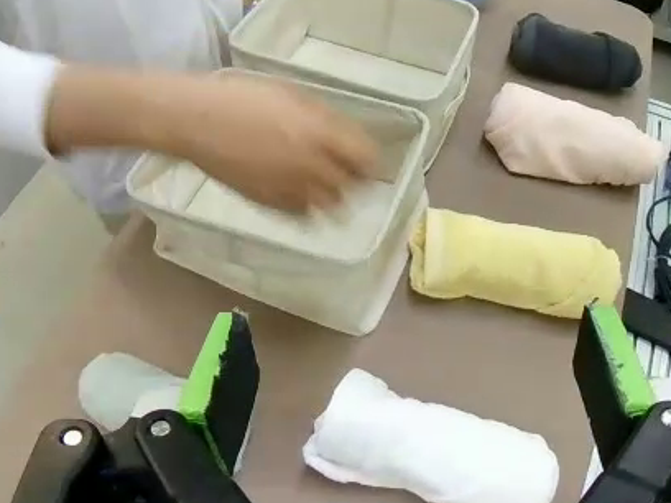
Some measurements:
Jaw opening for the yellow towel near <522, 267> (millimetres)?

88 millimetres.

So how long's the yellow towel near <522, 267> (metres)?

0.237 metres.

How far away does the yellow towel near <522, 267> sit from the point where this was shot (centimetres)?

61.0 centimetres.

